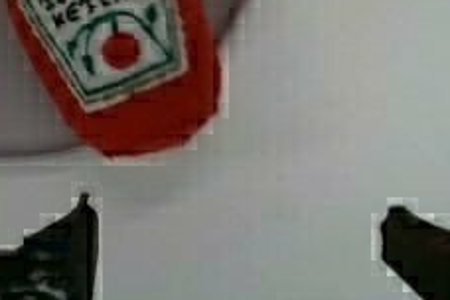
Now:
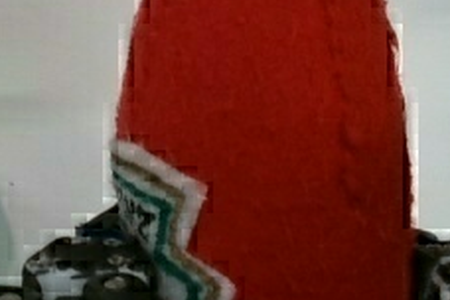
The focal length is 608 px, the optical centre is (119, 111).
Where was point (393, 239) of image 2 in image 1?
on the gripper
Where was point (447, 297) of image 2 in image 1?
on the gripper
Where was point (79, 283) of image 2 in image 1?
on the gripper
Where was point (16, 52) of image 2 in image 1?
out of view
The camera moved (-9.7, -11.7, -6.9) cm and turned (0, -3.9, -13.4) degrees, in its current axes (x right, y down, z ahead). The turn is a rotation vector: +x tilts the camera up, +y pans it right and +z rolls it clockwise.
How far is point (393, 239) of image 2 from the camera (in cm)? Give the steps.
In image 1: it moves with the camera, so can't triangulate
Estimated depth: about 12.9 cm
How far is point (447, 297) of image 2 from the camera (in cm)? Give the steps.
In image 1: it moves with the camera, so can't triangulate
Estimated depth: about 11.8 cm
